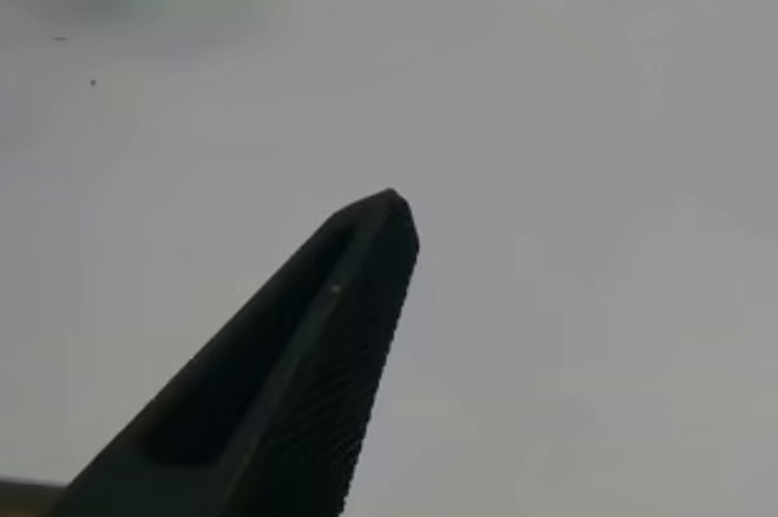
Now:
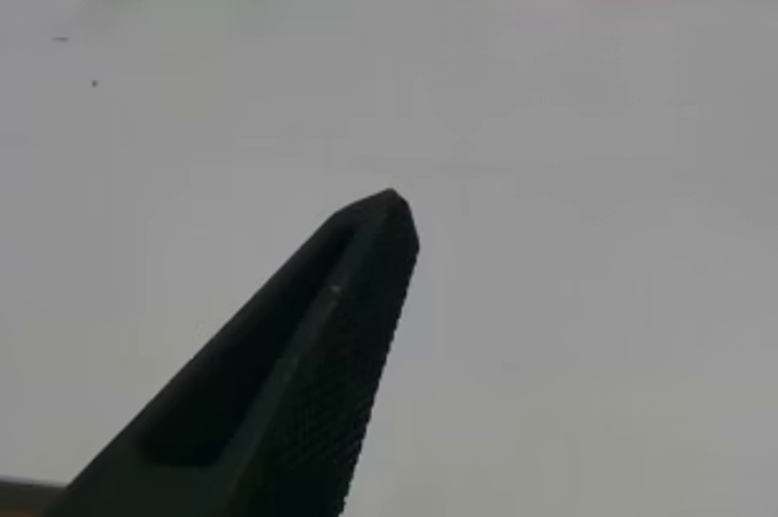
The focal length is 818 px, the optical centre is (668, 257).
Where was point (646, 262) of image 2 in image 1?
[645, 261]
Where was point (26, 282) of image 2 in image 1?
[24, 281]
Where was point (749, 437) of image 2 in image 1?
[748, 436]
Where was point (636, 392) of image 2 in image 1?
[634, 391]
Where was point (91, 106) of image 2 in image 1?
[90, 105]
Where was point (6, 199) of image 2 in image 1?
[4, 198]
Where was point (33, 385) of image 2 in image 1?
[31, 384]
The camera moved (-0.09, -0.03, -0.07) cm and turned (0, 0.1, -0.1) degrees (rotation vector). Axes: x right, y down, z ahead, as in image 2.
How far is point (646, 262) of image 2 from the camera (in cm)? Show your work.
Same point in image 1: (645, 261)
Lens distortion: small
Without the rotation = (645, 261) rotated by (0, -0.1, 0.1) degrees = (644, 261)
Disparity in x = 644 - 646 = -2 px, too small to triangulate
Depth ≈ 30.9 cm
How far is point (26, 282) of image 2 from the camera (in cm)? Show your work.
Same point in image 1: (24, 281)
Lens distortion: too large to triangulate
Depth ≈ 27.4 cm
